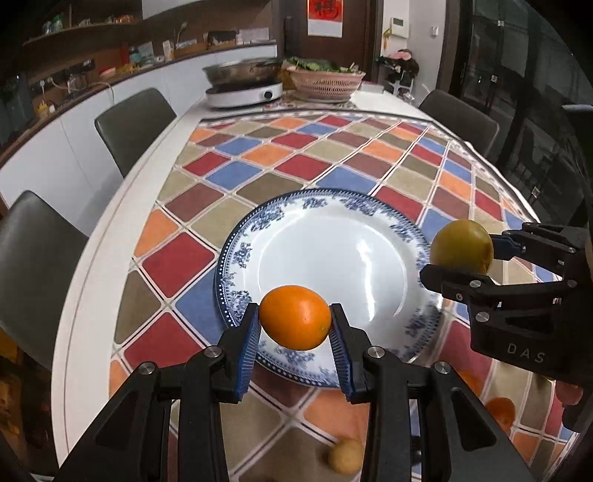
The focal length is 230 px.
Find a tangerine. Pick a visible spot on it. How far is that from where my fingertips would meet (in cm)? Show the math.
Where the fingertips would meet: pixel (293, 311), depth ≈ 13.1 cm
Tangerine: pixel (295, 317), depth ≈ 9.5 cm
Forward = object depth − fingertip depth = 9.5 − 13.1 = -3.6 cm
Right of the fingertips ≈ 0.1 cm
Down from the fingertips ≈ -0.7 cm
Straight-line distance = √(forward² + right² + down²) = √((-3.6)² + 0.1² + (-0.7)²) = 3.7 cm
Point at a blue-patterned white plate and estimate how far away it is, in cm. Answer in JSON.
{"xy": [338, 243], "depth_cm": 23.0}
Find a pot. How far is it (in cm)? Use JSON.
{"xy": [250, 71], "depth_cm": 46.8}
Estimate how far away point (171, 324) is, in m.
0.178
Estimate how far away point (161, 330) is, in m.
0.174
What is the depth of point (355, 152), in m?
0.366
